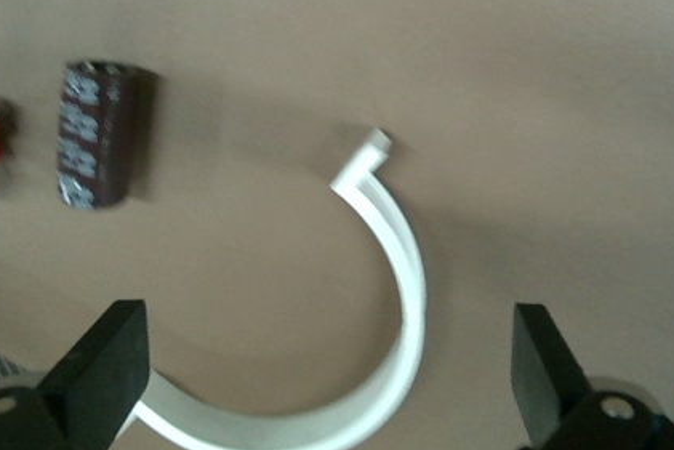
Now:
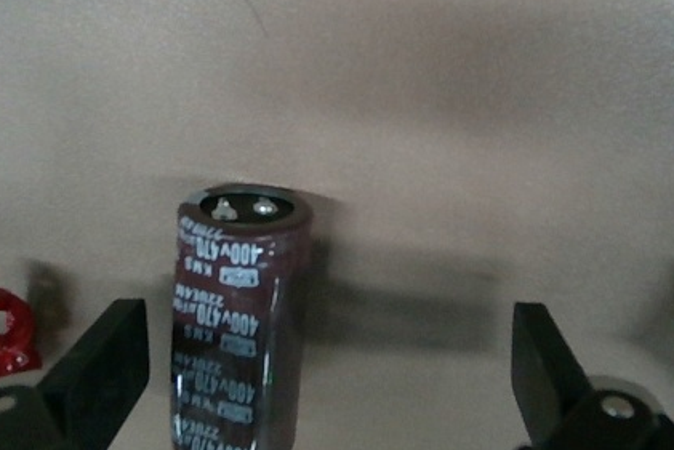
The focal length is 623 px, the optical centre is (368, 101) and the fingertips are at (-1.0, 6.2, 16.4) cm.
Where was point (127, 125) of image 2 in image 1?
[50, 24]
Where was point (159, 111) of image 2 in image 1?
[66, 18]
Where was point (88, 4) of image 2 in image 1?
out of view
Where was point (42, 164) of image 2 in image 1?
[5, 40]
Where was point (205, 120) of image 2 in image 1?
[90, 25]
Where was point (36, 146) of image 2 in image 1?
[2, 30]
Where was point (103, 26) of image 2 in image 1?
out of view
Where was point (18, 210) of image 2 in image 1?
out of view
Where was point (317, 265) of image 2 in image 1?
[144, 104]
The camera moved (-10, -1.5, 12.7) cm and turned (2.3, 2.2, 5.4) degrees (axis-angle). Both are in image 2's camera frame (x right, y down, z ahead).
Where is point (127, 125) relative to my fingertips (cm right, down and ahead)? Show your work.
Same point in image 1: (50, 24)
Lens distortion: small
Without the rotation = (50, 24) rotated by (-2.3, -2.2, -5.4) degrees = (16, 80)
Parallax in x = 16 - 127 = -111 px
Pixels from centre = 16 - 368 = -352 px
Depth = (focal length · move right - pixels from centre · move ahead) / parallax = (623 · (-10) - (-352) · 12.7) / (-111) = (-6230 - (-4470.4)) / (-111) = -1759.6 / (-111) = 15.9 cm
Right of the camera = (x - centre x) · depth / focal length = (127 - 368) · 15.9 / 623 = -6.2 cm
Down from the camera = (y - centre y) · depth / focal length = (125 - 101) · 15.9 / 623 = 0.6 cm
From the fingertips = (right, down, depth) - fingertips = (-6.2, 0.6, 15.9) - (-1.0, 6.2, 16.4) = (-5.2, -5.6, -0.5) cm
Between the fingers? no
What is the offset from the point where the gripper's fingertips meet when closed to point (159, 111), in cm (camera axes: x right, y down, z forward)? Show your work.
Same point in image 1: (66, 18)
Lens distortion: small
Without the rotation = (66, 18) rotated by (-2.3, -2.2, -5.4) degrees = (32, 72)
Parallax in x = 32 - 159 = -127 px
Pixels from centre = 32 - 368 = -336 px
Depth = (focal length · move right - pixels from centre · move ahead) / parallax = (623 · (-10) - (-336) · 12.7) / (-127) = (-6230 - (-4267.2)) / (-127) = -1962.8 / (-127) = 15.5 cm
Right of the camera = (x - centre x) · depth / focal length = (159 - 368) · 15.5 / 623 = -5.2 cm
Down from the camera = (y - centre y) · depth / focal length = (111 - 101) · 15.5 / 623 = 0.2 cm
From the fingertips = (right, down, depth) - fingertips = (-5.2, 0.2, 15.5) - (-1.0, 6.2, 16.4) = (-4.2, -6.0, -0.9) cm
Between the fingers? no
